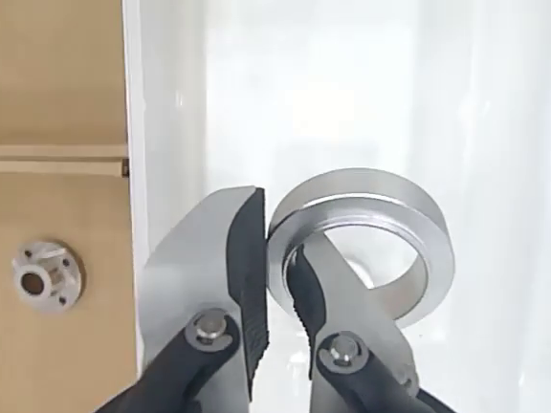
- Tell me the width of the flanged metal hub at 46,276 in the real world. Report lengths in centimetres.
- 4.8 cm
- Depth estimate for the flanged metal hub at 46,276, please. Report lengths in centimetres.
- 32.0 cm
